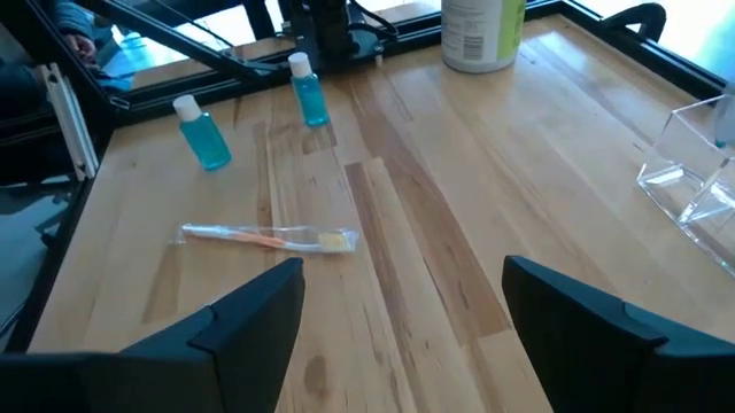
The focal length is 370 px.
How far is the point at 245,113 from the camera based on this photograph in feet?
1.744

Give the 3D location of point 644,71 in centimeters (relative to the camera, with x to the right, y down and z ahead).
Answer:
(34.1, -16.9, 46.3)

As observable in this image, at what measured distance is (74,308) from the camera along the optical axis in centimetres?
34.6

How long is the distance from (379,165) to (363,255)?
0.119 metres

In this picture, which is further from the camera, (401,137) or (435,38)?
(435,38)

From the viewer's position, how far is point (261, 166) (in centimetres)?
44.6

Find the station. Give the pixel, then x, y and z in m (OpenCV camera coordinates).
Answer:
(693, 172), at (0.288, -0.029, 0.332)

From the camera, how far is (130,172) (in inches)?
18.70

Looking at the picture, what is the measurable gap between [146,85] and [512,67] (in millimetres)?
566

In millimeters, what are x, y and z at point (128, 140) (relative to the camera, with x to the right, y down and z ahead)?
(-356, -93, 528)

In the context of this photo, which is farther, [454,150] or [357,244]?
[454,150]

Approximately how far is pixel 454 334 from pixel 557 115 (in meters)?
0.296

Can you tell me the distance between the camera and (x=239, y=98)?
0.561 m

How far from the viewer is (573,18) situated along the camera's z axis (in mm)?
567

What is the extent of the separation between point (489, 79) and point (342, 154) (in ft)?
0.752

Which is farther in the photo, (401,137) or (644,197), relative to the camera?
(401,137)

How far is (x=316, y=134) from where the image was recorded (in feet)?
1.550

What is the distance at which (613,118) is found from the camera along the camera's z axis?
0.414 meters
